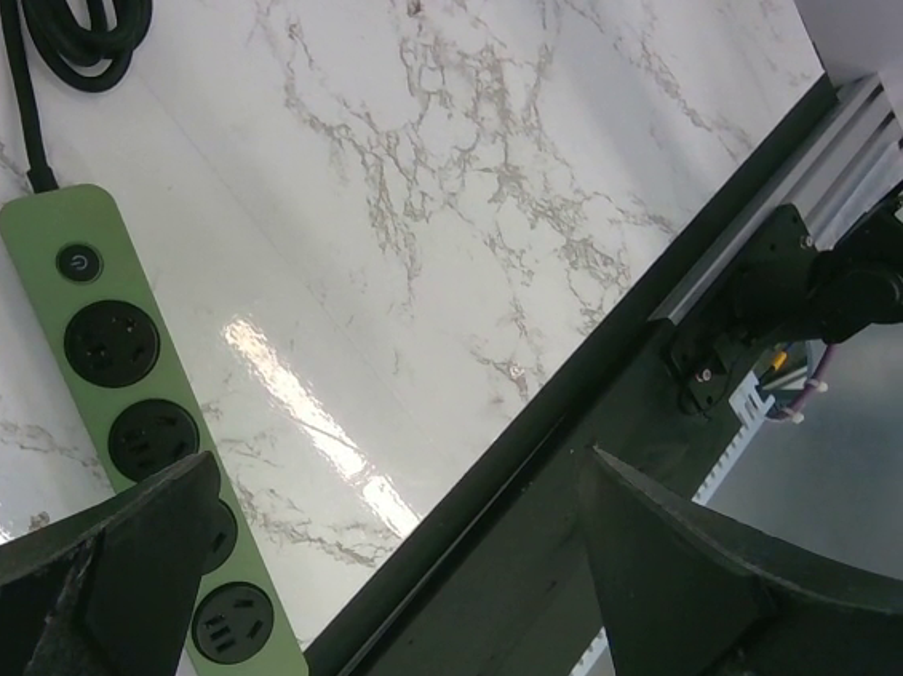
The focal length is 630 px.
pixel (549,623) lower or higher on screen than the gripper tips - lower
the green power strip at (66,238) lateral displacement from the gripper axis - 13.5 cm left
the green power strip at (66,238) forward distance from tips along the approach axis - 12.8 cm
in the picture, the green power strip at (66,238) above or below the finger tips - above
